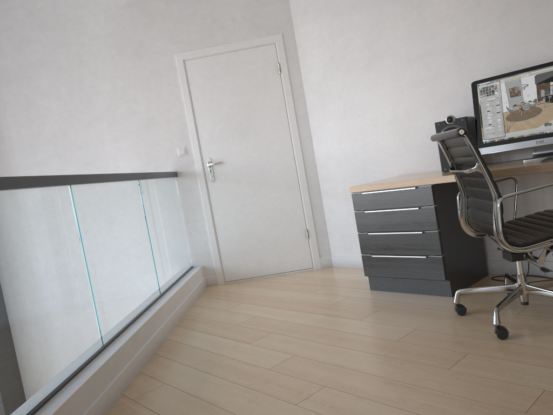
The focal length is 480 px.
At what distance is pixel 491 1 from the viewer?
299 centimetres

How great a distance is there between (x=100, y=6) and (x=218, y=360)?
3391mm

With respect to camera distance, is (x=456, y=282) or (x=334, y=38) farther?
(x=334, y=38)

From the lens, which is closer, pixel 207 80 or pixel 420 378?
pixel 420 378

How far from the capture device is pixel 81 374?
7.03 feet

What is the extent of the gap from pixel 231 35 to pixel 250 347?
2816mm

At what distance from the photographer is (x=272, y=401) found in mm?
2001

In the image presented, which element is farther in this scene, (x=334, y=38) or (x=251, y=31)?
(x=251, y=31)

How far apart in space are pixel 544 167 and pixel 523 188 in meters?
0.71

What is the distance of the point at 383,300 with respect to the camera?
10.2 ft

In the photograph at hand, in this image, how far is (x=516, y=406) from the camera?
1654mm

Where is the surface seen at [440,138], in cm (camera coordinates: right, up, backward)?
(84, 35, -244)

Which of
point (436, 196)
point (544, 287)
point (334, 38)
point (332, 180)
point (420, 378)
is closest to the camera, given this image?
point (420, 378)

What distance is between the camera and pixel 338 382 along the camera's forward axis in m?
2.07

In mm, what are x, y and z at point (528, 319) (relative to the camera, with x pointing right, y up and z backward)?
(1259, -559, -2387)

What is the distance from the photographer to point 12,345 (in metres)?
1.75

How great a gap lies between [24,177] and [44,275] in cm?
42

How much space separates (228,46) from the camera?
4.26 meters

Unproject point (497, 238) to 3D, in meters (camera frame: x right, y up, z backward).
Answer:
(1.01, -0.14, -2.18)

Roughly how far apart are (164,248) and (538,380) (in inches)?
106

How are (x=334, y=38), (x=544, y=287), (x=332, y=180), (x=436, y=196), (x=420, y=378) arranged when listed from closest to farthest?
(x=420, y=378)
(x=544, y=287)
(x=436, y=196)
(x=334, y=38)
(x=332, y=180)

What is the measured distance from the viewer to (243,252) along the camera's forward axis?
442 centimetres

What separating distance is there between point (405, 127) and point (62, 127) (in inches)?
120
